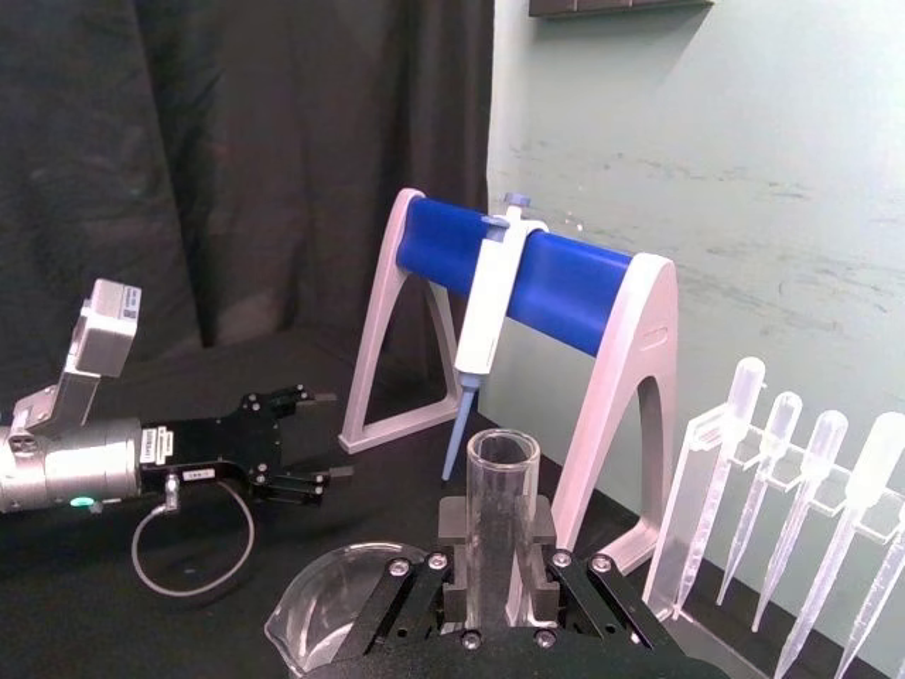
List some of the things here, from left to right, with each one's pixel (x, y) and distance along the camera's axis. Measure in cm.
1. white blue micropipette: [499, 256]; 40.6 cm
2. plastic transfer pipette: [740, 406]; 32.4 cm
3. plastic transfer pipette: [786, 408]; 30.2 cm
4. plastic transfer pipette: [825, 443]; 28.7 cm
5. plastic transfer pipette: [883, 449]; 26.7 cm

